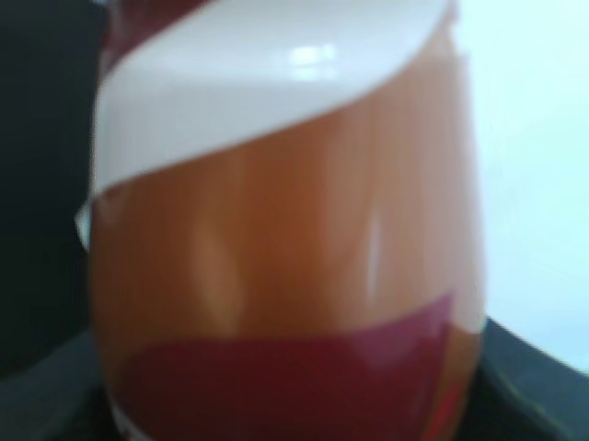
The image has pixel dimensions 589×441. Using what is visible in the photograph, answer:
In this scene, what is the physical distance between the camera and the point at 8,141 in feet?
0.918

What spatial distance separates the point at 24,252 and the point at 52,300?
1.26 inches

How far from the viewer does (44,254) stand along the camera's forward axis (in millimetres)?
240

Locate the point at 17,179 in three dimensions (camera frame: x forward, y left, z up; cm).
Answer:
(26.4, 16.1, 1.4)

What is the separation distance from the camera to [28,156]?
0.914ft

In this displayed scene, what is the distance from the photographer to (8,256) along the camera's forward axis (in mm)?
226

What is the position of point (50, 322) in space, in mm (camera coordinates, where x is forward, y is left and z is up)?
(215, 116, -56)

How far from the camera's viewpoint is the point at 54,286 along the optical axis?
23.0cm

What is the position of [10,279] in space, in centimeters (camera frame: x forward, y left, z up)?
(21.8, 13.7, -3.6)

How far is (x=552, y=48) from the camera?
0.297 m

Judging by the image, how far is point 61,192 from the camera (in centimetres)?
27.3

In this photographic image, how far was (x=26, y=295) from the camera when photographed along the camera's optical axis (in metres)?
0.217

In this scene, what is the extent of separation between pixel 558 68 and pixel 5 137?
35.4 centimetres

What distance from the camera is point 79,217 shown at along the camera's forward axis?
0.271 m
